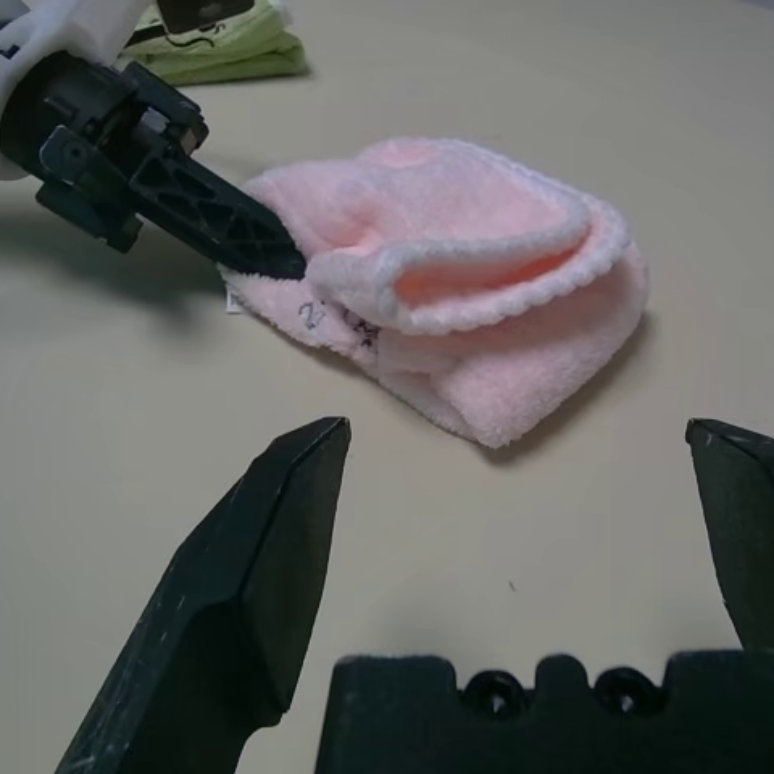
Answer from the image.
To drag the pink towel at x=474, y=281 across to the light green towel at x=252, y=44, does it go up or down in the image?
Answer:
up
Taking the light green towel at x=252, y=44 as the fixed target, in which direction, right or left, must the pink towel at x=474, y=281 travel within the frame?
Answer:
left
Imagine the robot picked up the light green towel at x=252, y=44 and placed it at the pink towel at x=474, y=281. Would it have moved the object closer to the camera or farther from the camera?
Answer:
closer
